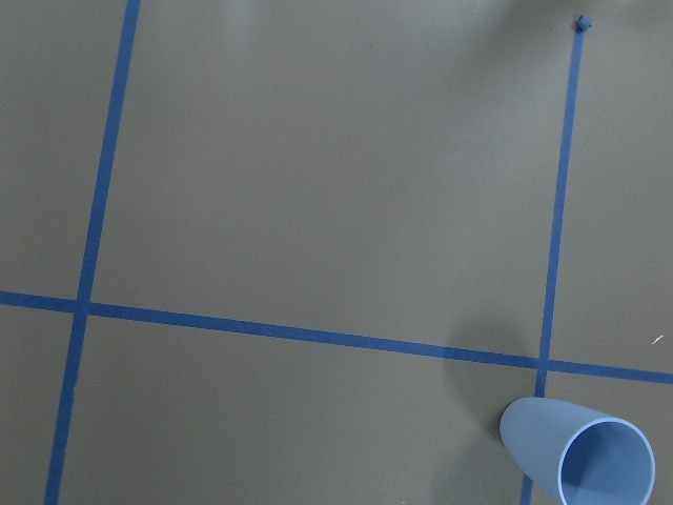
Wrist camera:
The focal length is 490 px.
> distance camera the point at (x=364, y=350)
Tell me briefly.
Looks like 16.6 in.
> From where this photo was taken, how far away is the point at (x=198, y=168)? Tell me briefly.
Close to 15.8 in.
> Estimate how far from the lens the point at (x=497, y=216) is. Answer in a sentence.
I'd say 17.6 in.
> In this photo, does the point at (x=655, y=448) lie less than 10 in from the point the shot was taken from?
no
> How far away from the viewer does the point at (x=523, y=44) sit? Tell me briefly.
Maybe 18.0 in.
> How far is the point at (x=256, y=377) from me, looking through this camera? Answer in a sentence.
That's 15.9 in.
